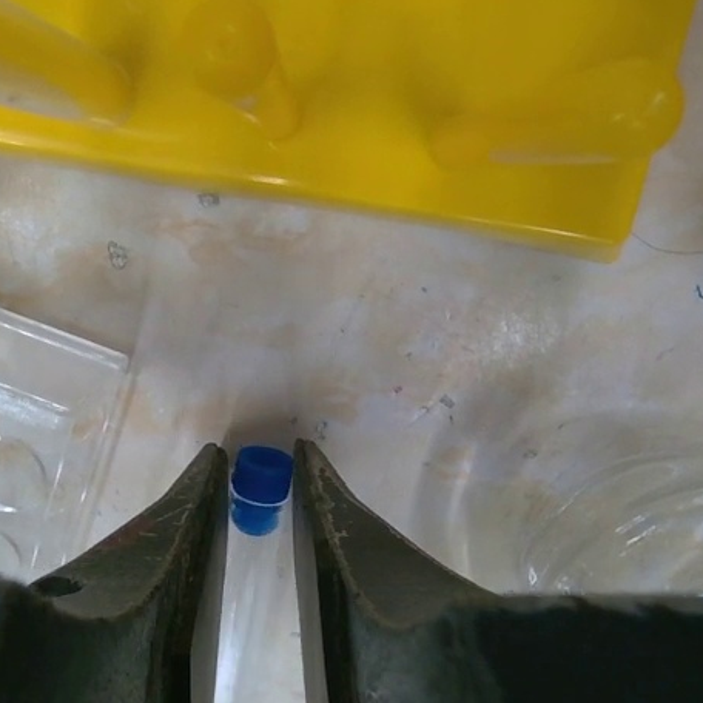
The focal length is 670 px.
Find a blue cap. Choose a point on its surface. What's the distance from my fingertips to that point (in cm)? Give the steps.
Where the fingertips would meet: pixel (261, 457), depth ≈ 14.9 cm
Blue cap: pixel (262, 464), depth ≈ 14.0 cm
Forward = object depth − fingertip depth = 14.0 − 14.9 = -0.9 cm
Right of the fingertips ≈ 0.0 cm
Down from the fingertips ≈ 0.0 cm
Straight-line distance = √(forward² + right² + down²) = √((-0.9)² + 0.0² + 0.0²) = 0.9 cm
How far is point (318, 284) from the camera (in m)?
0.141
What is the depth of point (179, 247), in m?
0.141
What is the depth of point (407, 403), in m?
0.147
